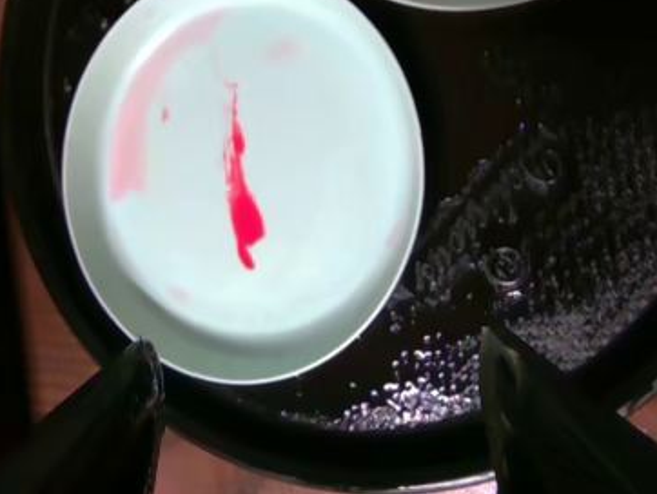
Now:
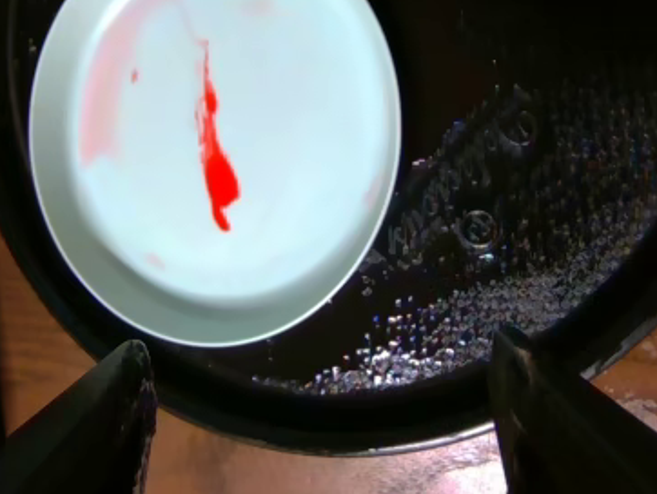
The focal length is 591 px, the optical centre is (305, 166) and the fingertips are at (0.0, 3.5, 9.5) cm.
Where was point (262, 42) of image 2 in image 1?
[287, 85]
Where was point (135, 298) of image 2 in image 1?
[161, 333]
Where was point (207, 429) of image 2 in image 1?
[236, 464]
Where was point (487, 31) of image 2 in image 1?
[511, 72]
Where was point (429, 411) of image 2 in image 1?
[458, 449]
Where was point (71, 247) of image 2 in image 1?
[99, 280]
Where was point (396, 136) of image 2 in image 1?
[419, 177]
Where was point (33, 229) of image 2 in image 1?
[64, 260]
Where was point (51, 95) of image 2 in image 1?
[84, 132]
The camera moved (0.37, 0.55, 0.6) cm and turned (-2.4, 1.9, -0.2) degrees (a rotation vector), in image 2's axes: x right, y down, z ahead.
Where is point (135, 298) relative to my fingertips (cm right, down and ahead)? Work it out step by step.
Same point in image 1: (161, 333)
Lens distortion: small
Corrected for the turn = (161, 333) rotated by (2.4, -1.9, 0.2) degrees = (141, 307)
Disparity in y = 307 - 298 = 9 px, too small to triangulate
Depth by eye ≈ 27.7 cm
Right of the camera = (x - centre x) × depth / focal length = (135 - 305) × 27.7 / 591 = -8.0 cm
Down from the camera = (y - centre y) × depth / focal length = (298 - 166) × 27.7 / 591 = 6.2 cm
From the fingertips = (right, down, depth) - fingertips = (-8.0, 6.2, 27.7) - (0.0, 3.5, 9.5) = (-8.0, 2.7, 18.2) cm
Would closing now pinch that exact spot? no
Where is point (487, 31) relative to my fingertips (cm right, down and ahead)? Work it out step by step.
Same point in image 1: (511, 72)
Lens distortion: small
Corrected for the turn = (511, 72) rotated by (2.4, -1.9, 0.2) degrees = (491, 48)
Disparity in y = 48 - 31 = 17 px
Pixels from centre = 48 - 166 = -118 px
Depth = (focal length × move down - pixels from centre × move ahead) / disparity = (591 × 0.55 - (-118) × 0.6) / 17 = (325.05 - (-70.8)) / 17 = 395.85 / 17 = 23.3 cm
Right of the camera = (x - centre x) × depth / focal length = (487 - 305) × 23.3 / 591 = 7.2 cm
Down from the camera = (y - centre y) × depth / focal length = (31 - 166) × 23.3 / 591 = -5.3 cm
From the fingertips = (right, down, depth) - fingertips = (7.2, -5.3, 23.3) - (0.0, 3.5, 9.5) = (7.2, -8.8, 13.8) cm
Would closing now pinch that exact spot? no
